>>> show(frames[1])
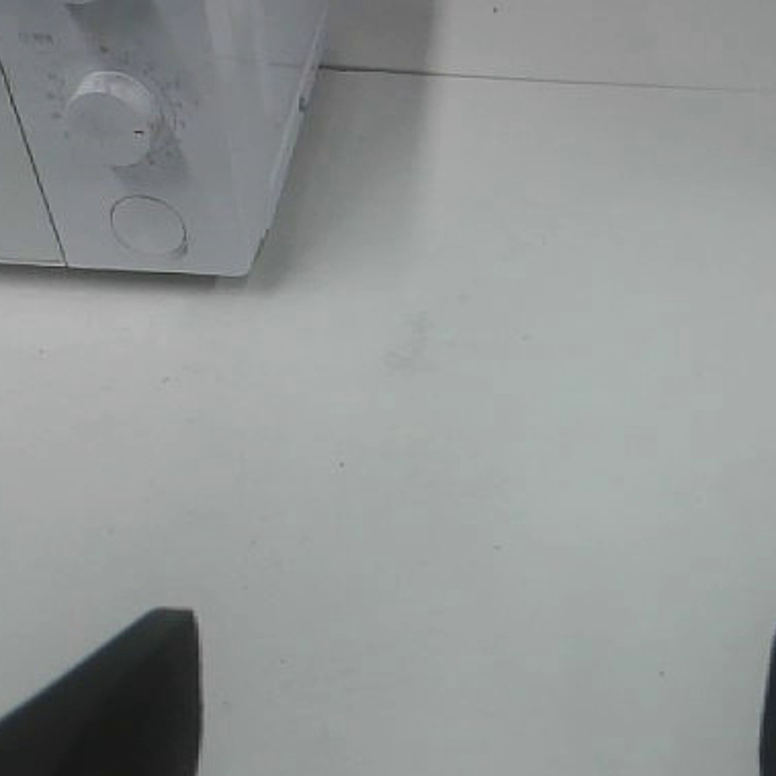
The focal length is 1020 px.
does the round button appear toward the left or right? Left
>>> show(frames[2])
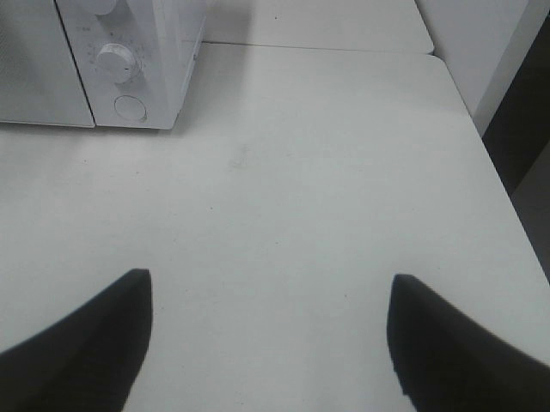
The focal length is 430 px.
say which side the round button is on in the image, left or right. Left
